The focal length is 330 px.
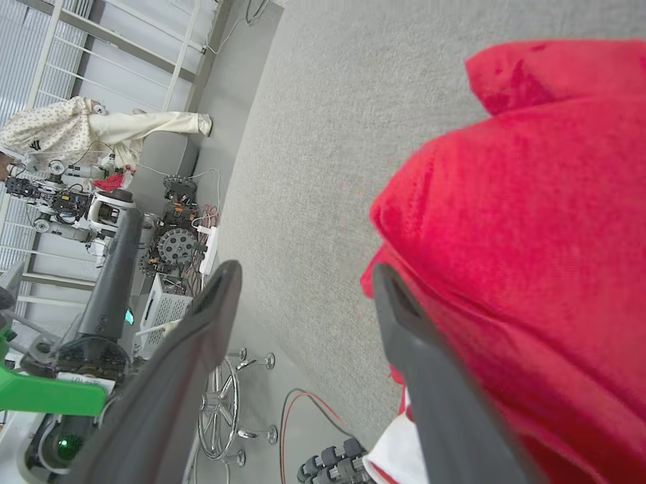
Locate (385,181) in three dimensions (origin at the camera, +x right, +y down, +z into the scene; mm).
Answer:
(37, -36, 203)

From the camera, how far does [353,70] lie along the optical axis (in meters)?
0.251

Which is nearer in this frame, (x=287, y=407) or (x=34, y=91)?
(x=287, y=407)

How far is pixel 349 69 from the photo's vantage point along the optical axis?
0.255 metres

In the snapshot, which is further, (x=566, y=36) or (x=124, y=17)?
(x=124, y=17)

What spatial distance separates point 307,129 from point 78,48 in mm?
2891

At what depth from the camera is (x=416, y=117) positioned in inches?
7.51

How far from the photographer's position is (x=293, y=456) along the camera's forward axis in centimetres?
87.5

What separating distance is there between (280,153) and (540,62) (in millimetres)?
245

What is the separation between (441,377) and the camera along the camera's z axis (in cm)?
7.0

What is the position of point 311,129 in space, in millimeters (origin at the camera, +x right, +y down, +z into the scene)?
(-11, -99, 289)

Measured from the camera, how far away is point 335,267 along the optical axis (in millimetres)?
237

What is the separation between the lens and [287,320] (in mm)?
291

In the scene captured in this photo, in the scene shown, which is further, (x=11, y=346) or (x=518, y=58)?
(x=11, y=346)

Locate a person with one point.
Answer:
[66,134]

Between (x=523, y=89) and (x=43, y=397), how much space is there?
278 mm

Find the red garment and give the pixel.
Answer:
(571,235)

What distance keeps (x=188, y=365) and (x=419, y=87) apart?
7.46 inches

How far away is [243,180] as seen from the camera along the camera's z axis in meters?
0.418
